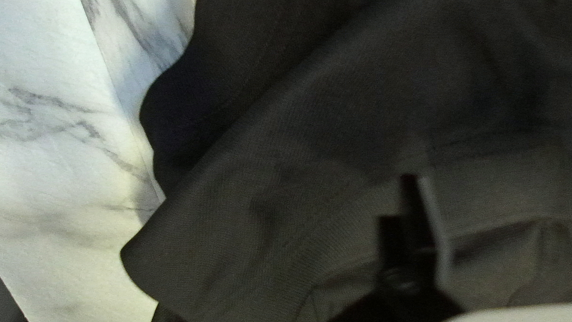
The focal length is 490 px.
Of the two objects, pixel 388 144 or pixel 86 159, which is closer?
pixel 388 144

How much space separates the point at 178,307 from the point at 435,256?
12.1 centimetres

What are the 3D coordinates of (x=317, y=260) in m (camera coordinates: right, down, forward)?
(0.012, 0.039, 0.190)

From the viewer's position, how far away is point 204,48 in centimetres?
19.3

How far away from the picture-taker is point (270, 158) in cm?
17.4

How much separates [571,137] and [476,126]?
0.099 feet

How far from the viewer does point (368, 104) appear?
0.161 metres

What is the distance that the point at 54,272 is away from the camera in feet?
1.071

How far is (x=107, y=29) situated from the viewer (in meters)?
0.213

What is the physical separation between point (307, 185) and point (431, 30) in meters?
0.067

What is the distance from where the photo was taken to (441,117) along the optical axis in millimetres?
159

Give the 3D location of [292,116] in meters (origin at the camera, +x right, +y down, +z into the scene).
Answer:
(0.002, -0.015, 0.167)

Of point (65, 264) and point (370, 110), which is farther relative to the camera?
point (65, 264)

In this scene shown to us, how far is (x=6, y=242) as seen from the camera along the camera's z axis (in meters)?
0.328

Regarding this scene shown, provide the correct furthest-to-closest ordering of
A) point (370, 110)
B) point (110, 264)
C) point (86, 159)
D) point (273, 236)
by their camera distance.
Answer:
point (110, 264), point (86, 159), point (273, 236), point (370, 110)

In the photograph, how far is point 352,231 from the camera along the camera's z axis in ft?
0.597

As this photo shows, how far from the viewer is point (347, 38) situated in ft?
0.515

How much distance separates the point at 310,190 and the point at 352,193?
0.60 inches

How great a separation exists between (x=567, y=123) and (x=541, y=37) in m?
0.029

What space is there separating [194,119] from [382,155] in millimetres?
76

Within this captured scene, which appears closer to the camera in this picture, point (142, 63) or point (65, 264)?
point (142, 63)

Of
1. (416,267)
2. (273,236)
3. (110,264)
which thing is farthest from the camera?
(110,264)

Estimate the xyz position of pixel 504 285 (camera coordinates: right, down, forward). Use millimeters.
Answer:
(83, 48, 177)
